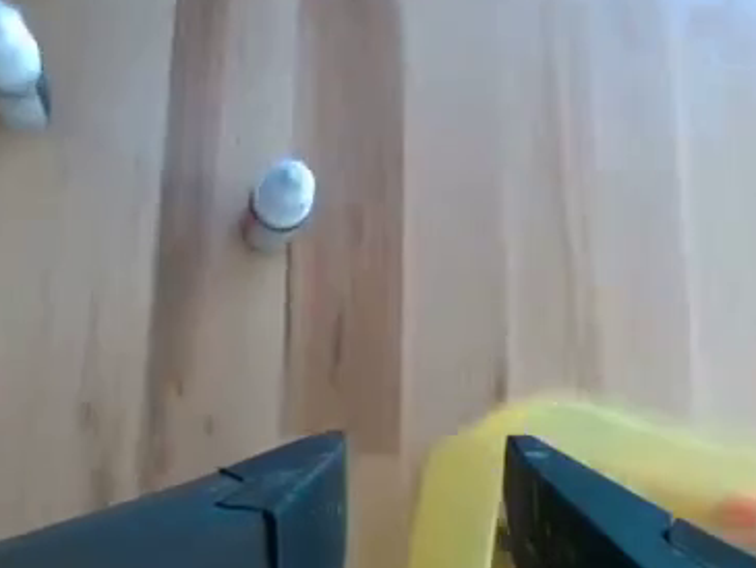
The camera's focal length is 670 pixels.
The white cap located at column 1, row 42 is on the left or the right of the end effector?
left
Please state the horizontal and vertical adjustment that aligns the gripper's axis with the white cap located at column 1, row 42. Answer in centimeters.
Move 10.9 cm to the left and 6.9 cm up.
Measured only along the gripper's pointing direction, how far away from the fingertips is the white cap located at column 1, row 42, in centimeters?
About 9.7 cm, forward only.
